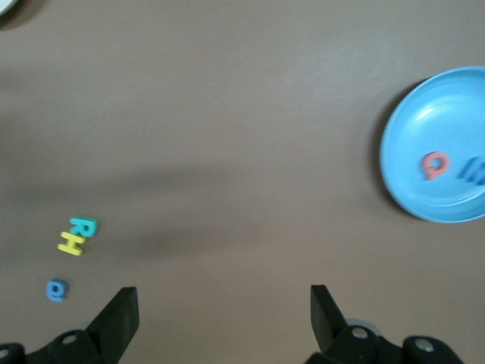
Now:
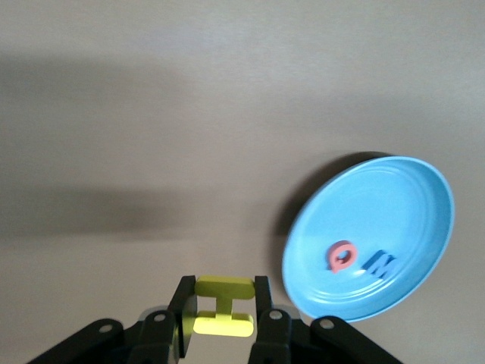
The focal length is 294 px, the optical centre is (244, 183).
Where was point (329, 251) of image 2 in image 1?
[421, 163]
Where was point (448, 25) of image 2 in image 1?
out of view
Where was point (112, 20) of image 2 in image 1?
[248, 40]
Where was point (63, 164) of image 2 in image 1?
[232, 125]
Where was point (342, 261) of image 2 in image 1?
[437, 168]
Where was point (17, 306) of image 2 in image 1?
[215, 222]
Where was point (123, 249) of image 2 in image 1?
[270, 177]
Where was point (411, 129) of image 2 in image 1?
[466, 50]
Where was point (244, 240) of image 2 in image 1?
[349, 161]
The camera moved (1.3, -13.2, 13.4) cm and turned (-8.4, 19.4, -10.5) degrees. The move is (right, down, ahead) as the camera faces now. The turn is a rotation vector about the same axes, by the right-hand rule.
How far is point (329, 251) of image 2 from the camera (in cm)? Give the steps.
In image 1: (421, 163)
Lens distortion: small
With the camera's turn undone = (421, 163) rotated by (8.4, -19.4, 10.5) degrees = (311, 145)
Parallax in y = 145 - 251 = -106 px
Pixels from centre = 145 - 183 = -38 px
Depth = (focal length * move down - pixels from centre * move ahead) / parallax = (294 * (-13.2) - (-38) * 13.4) / (-106) = (-3880.8 - (-509.2)) / (-106) = -3371.6 / (-106) = 31.8 cm
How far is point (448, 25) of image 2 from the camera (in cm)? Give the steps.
In image 1: out of view, so can't triangulate
Depth by eye ≈ 26.1 cm
